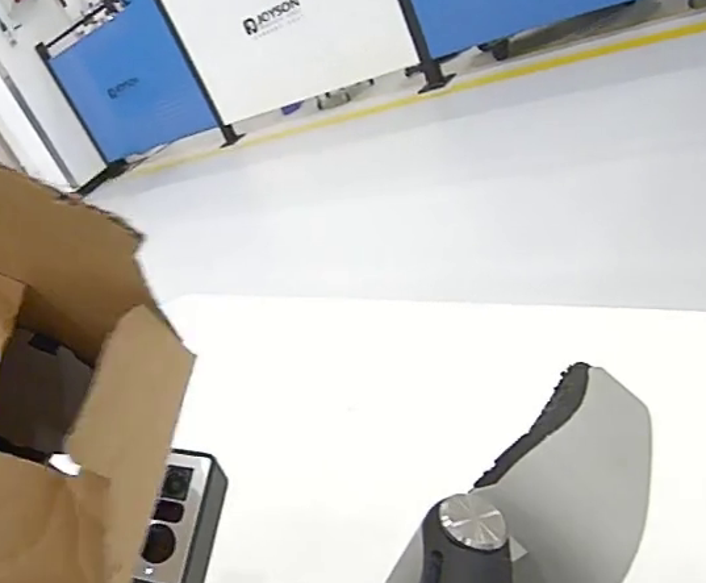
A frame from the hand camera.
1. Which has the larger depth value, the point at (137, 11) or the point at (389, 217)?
the point at (137, 11)
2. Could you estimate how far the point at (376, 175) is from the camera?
2.70 meters
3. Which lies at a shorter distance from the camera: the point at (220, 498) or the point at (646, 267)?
the point at (220, 498)
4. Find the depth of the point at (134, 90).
3.91 meters
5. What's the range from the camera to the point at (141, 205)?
3.88 meters
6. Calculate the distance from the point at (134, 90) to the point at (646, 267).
3.31 meters
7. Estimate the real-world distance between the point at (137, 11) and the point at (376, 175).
1.98 meters
